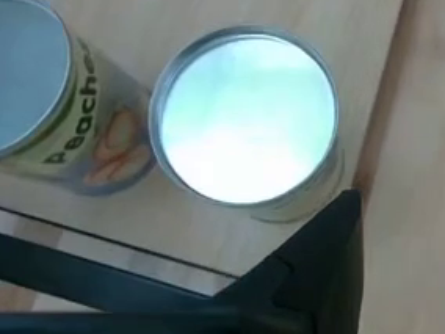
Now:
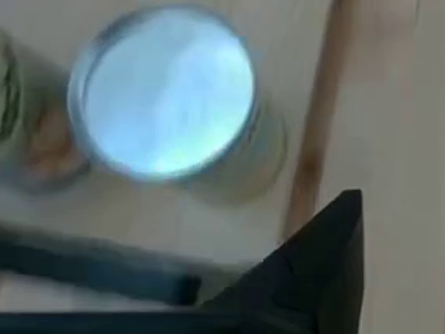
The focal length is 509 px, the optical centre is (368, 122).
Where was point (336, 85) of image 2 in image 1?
[390, 105]
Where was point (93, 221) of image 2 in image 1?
[145, 227]
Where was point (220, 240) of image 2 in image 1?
hidden
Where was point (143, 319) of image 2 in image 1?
on the gripper
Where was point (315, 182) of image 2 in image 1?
[363, 203]
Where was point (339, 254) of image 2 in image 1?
on the gripper
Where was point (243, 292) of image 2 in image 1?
on the gripper
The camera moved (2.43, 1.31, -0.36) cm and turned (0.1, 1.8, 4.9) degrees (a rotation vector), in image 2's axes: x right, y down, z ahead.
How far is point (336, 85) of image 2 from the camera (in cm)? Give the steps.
Same point in image 1: (390, 105)
Lens distortion: small
Without the rotation = (390, 105) rotated by (-0.1, -1.8, -4.9) degrees = (373, 105)
Shift in x = 373 - 336 = 37 px
Pixels from centre = 373 - 368 = 5 px
Depth = (focal length * move right - pixels from centre * move ahead) / shift = (509 * 2.43 - 5 * (-0.36)) / 37 = (1236.87 - (-1.8)) / 37 = 1238.67 / 37 = 33.5 cm
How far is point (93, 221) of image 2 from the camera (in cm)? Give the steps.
Same point in image 1: (145, 227)
Lens distortion: small
Without the rotation = (145, 227) rotated by (-0.1, -1.8, -4.9) degrees = (136, 249)
Shift in x = 136 - 93 = 43 px
Pixels from centre = 136 - 368 = -232 px
Depth = (focal length * move right - pixels from centre * move ahead) / shift = (509 * 2.43 - (-232) * (-0.36)) / 43 = (1236.87 - 83.52) / 43 = 1153.35 / 43 = 26.8 cm
